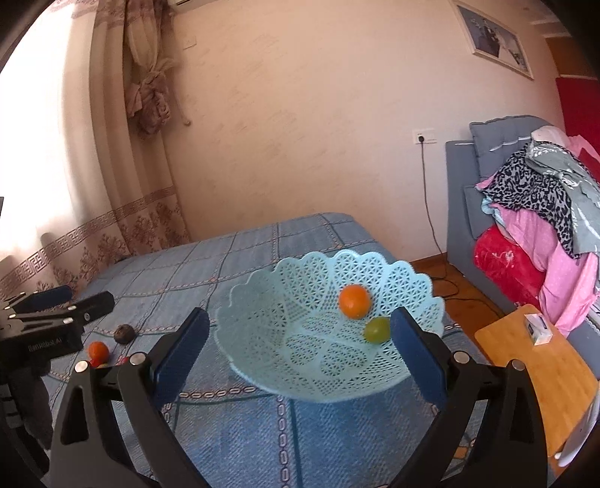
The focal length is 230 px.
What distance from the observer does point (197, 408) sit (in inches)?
6.93

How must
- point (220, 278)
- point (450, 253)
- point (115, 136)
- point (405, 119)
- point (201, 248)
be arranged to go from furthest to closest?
1. point (450, 253)
2. point (405, 119)
3. point (115, 136)
4. point (201, 248)
5. point (220, 278)

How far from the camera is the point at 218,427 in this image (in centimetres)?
15.4

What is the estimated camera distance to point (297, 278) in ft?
0.990

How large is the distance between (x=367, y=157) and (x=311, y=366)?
49.13 inches

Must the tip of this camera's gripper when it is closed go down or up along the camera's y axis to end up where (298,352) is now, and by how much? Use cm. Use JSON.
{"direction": "down", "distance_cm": 7.3}

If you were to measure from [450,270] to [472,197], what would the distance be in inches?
22.23

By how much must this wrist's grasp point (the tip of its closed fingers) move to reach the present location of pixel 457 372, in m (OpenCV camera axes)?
(0.053, 0.006, -0.074)

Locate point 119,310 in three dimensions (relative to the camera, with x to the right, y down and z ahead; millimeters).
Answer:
(-368, 132, 360)

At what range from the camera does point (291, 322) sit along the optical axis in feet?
0.878

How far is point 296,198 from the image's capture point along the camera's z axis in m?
1.283

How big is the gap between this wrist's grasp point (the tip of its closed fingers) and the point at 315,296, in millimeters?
168

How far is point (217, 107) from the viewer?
1.059 m

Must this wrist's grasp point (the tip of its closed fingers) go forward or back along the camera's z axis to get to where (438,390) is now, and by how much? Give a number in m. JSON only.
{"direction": "back", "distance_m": 0.074}

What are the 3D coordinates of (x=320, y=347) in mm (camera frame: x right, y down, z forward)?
(24, 105, 222)

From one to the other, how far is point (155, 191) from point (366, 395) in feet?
4.462

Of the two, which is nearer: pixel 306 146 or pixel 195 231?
pixel 306 146

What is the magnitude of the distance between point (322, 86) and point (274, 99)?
0.276 metres

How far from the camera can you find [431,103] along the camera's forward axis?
1.067 m

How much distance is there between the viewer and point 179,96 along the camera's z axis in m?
1.001

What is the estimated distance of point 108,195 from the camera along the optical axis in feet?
2.076

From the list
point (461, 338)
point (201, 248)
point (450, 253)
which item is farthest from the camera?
point (450, 253)

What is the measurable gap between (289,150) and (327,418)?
123.0cm

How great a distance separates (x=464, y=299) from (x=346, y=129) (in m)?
1.221

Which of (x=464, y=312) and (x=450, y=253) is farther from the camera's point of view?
(x=450, y=253)

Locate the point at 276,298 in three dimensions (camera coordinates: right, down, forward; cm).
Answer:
(-2.5, 6.5, 28.2)

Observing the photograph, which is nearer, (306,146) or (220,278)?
(220,278)
